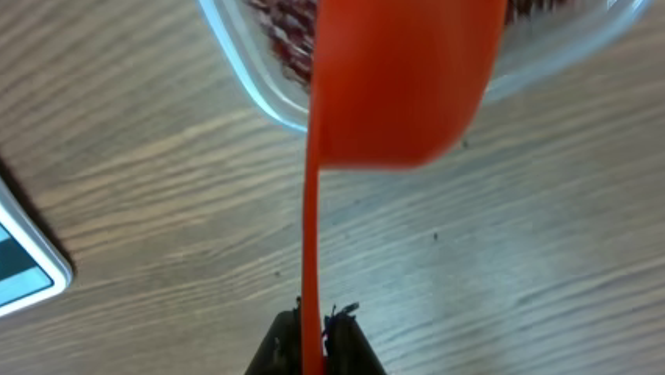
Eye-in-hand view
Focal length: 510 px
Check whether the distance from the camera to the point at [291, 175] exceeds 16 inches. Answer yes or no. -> no
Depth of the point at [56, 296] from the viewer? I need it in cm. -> ~34 centimetres
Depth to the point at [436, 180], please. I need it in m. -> ~0.28 metres
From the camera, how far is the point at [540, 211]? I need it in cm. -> ~28 centimetres
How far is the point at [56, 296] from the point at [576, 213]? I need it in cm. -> ~33 centimetres
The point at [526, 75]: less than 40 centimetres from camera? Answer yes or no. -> yes
